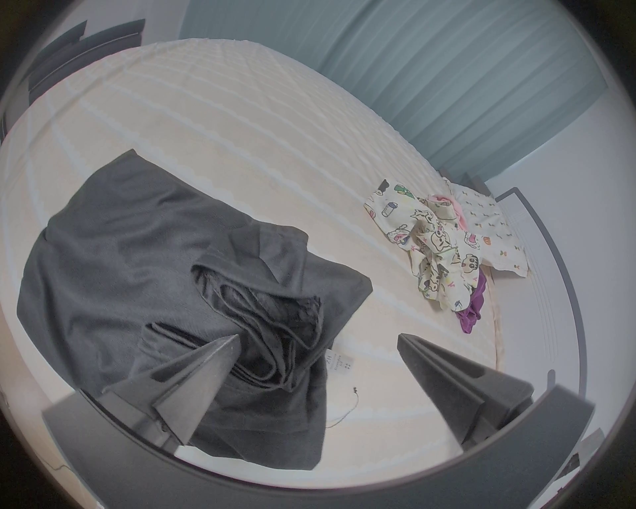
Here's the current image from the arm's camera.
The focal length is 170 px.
depth reading for the spot at pixel [300, 224] (centimetres): 20.7
proximity winner the spot at pixel [271, 348] vs the spot at pixel [319, 176]: spot at pixel [271, 348]
viewer distance to the spot at pixel [412, 329] (centimetres): 24.1
the spot at pixel [165, 209]/the spot at pixel [383, 321] closer to camera: spot at pixel [165, 209]
the spot at pixel [248, 173] camera distance (centimetres): 19.8
